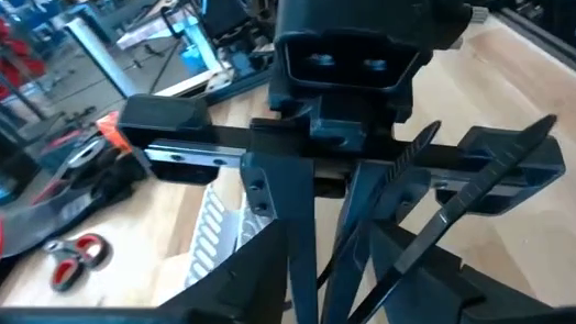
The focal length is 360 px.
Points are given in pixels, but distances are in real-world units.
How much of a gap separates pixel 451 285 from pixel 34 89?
494.0 centimetres

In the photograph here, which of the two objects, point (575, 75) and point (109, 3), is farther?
point (109, 3)

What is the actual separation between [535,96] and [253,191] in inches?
12.60

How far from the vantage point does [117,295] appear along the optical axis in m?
0.370

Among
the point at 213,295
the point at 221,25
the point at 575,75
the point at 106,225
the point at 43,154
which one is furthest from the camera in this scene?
the point at 43,154

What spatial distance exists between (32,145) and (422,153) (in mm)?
4181

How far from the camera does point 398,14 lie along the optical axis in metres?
0.103

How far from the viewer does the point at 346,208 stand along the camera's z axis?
0.138m

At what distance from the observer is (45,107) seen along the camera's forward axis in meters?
3.972

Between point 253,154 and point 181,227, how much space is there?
0.305 meters

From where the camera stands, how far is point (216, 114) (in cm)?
60.5

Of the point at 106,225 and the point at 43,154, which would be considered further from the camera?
the point at 43,154

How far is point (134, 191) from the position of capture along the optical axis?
1.723 ft

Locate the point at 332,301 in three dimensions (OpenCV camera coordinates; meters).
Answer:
(0.016, 0.050, 0.126)

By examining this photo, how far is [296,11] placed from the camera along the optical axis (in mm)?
107

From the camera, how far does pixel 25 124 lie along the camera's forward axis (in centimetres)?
379.5

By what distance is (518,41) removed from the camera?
0.409m

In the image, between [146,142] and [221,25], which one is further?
[221,25]

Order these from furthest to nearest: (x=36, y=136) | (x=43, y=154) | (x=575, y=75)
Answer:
(x=36, y=136), (x=43, y=154), (x=575, y=75)

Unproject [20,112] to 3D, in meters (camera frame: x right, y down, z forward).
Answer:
(-2.822, -0.520, 3.848)

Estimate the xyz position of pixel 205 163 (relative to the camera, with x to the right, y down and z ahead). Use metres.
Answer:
(-0.038, 0.001, 0.164)

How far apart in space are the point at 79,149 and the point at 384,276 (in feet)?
2.286

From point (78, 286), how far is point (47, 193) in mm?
239
